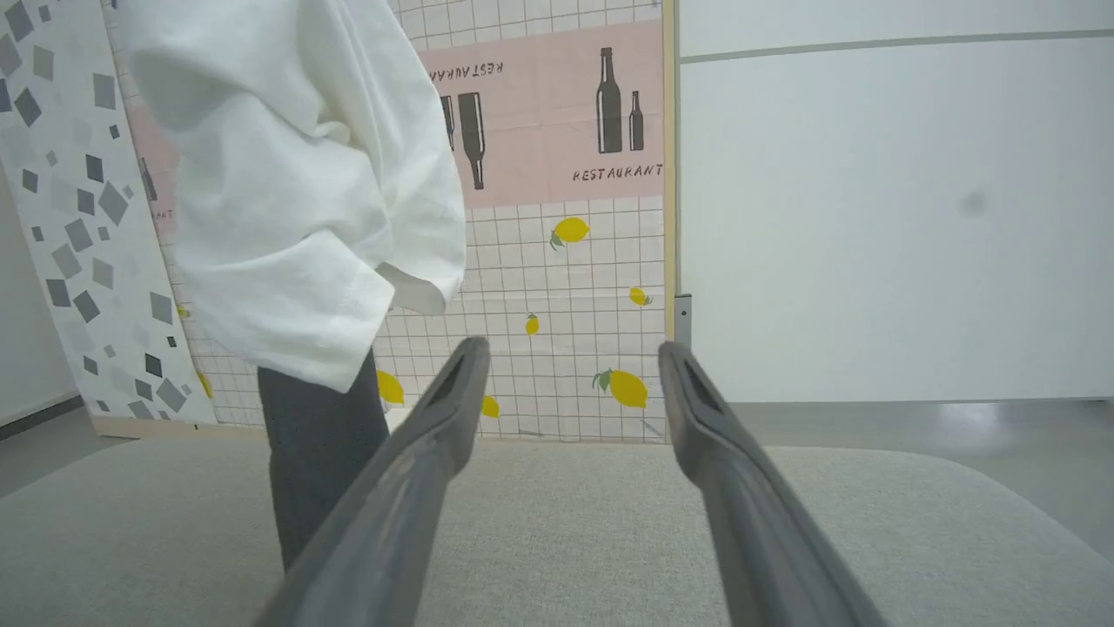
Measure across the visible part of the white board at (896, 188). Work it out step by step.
Physical span ≈ 83.6 cm
Endpoints: (895, 48), (898, 400)
Apparent span = sqrt((898 - 895)^2 + (400 - 48)^2) = 352 px
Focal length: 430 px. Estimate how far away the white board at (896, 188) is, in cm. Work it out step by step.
Distance from the camera = focal length * physical span / apparent span = 430 * 83.6 / 352 = 102.1 cm
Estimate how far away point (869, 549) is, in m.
0.309
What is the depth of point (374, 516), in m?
0.073
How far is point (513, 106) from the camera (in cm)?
87.8
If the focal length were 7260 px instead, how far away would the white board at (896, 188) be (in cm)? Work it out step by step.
Distance from the camera = focal length * physical span / apparent span = 7260 * 83.6 / 352 = 1724.2 cm
